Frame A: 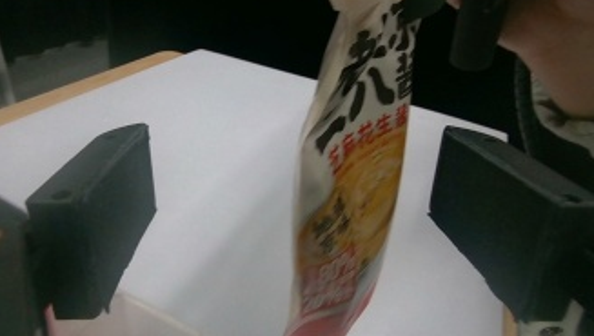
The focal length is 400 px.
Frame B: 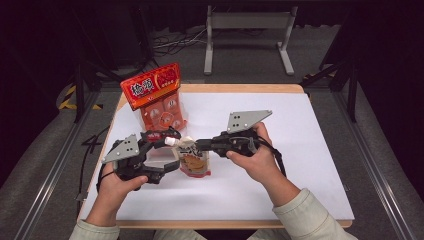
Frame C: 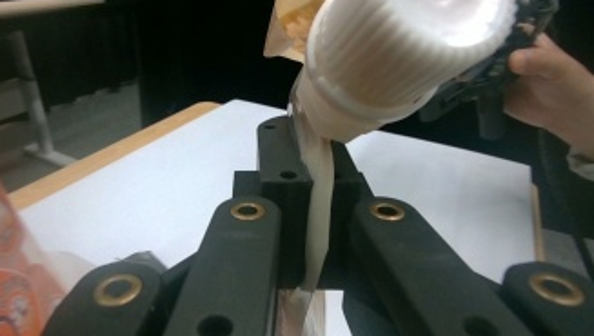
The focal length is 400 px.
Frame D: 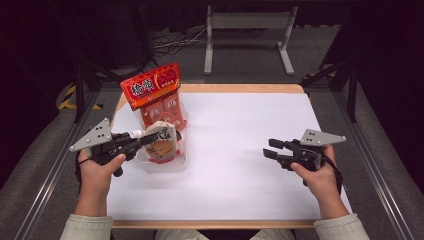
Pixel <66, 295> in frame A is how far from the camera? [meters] 0.076 m
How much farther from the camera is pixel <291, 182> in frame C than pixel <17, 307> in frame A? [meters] 0.034 m
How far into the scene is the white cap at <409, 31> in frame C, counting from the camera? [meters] 0.065 m
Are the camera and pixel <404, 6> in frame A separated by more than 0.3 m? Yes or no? No
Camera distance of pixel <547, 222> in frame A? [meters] 0.078 m
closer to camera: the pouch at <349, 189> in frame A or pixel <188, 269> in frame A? The pouch at <349, 189> in frame A
